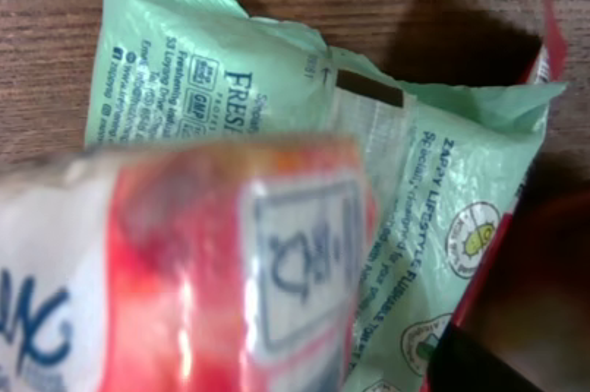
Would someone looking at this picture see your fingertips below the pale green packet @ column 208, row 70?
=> Yes
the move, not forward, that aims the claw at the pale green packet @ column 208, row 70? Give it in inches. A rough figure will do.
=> Left: 0 inches, up: 2 inches
